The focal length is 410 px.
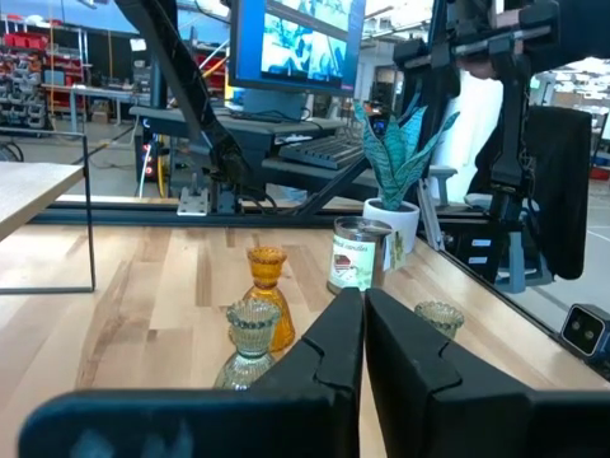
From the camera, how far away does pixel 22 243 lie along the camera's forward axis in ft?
1.595

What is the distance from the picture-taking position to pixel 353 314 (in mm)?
86

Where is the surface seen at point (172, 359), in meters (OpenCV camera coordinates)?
(-0.109, 0.108, 0.344)

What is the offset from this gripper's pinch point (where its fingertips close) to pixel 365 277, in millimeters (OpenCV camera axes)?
(55, 37, 372)

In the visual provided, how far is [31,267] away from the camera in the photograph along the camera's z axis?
0.441 meters

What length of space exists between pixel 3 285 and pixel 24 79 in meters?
3.233

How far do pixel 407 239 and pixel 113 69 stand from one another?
3.266 meters

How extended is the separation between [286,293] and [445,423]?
16.57 inches

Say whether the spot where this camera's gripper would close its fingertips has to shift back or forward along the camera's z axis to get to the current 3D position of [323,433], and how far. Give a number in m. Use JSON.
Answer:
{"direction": "back", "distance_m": 0.073}

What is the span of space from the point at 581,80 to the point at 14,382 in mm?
3783

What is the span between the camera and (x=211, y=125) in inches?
26.03

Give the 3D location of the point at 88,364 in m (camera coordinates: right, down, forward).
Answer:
(-0.169, 0.106, 0.328)

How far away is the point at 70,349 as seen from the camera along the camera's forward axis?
341mm

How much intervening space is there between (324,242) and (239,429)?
578mm

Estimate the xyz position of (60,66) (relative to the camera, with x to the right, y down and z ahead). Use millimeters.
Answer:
(-1803, -1196, 3122)

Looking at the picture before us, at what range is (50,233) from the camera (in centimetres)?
52.0

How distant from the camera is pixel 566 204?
104.1cm

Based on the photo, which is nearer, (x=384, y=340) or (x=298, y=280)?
(x=384, y=340)

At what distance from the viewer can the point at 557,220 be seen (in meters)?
1.054

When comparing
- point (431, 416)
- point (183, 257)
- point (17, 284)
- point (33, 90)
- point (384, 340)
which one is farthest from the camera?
point (33, 90)

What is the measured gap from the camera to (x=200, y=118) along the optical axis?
2.107ft

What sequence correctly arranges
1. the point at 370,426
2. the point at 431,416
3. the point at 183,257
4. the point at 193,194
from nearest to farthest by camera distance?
the point at 431,416, the point at 370,426, the point at 183,257, the point at 193,194

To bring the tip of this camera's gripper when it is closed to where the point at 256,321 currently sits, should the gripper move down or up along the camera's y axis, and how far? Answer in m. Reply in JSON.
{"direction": "down", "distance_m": 0.043}

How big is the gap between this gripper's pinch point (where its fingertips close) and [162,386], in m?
0.260

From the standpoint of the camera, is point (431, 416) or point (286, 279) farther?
point (286, 279)

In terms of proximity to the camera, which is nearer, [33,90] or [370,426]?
[370,426]

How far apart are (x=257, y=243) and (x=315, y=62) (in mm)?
465
